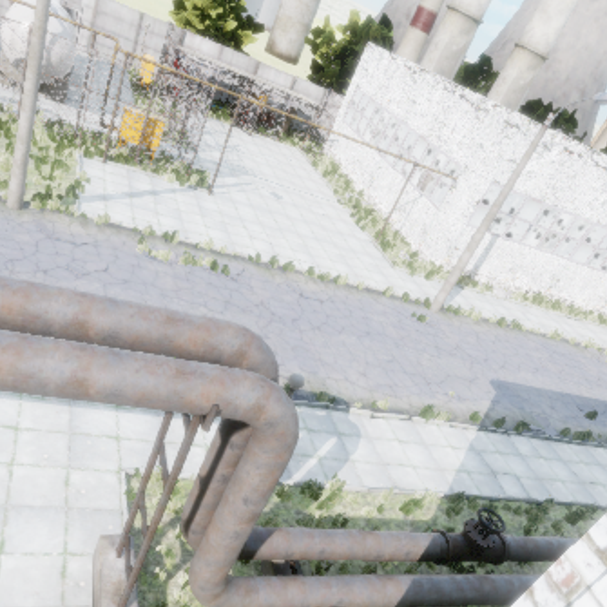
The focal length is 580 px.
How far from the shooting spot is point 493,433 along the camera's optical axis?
754 inches

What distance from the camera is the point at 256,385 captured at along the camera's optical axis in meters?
6.49

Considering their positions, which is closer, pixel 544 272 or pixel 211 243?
pixel 211 243

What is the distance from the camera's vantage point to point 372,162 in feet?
130

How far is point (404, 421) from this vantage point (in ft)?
57.7

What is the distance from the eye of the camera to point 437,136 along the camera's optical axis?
110ft

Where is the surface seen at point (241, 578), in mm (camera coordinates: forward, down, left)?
(8890, 4478, 1000)

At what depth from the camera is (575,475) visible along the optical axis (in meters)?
18.9

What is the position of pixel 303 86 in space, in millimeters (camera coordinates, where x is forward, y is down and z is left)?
(47728, -16573, 42)

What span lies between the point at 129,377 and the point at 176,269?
48.2ft

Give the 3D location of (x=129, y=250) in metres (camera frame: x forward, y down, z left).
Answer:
(19.91, -1.68, 5.90)

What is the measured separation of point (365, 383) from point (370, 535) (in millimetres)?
7995

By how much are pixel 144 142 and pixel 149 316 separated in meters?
22.1

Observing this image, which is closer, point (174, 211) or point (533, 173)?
point (174, 211)

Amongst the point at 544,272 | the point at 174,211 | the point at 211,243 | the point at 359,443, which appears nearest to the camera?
the point at 359,443

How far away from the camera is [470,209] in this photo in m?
31.2

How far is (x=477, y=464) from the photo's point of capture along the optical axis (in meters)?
17.1

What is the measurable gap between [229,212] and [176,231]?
18.2ft

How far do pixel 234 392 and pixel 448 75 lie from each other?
46325 mm

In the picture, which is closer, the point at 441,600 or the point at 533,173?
the point at 441,600

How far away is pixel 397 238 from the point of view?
32.6 metres

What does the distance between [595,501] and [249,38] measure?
3974 cm

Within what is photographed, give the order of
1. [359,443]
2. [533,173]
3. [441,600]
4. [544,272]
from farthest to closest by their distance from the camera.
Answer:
[544,272], [533,173], [359,443], [441,600]
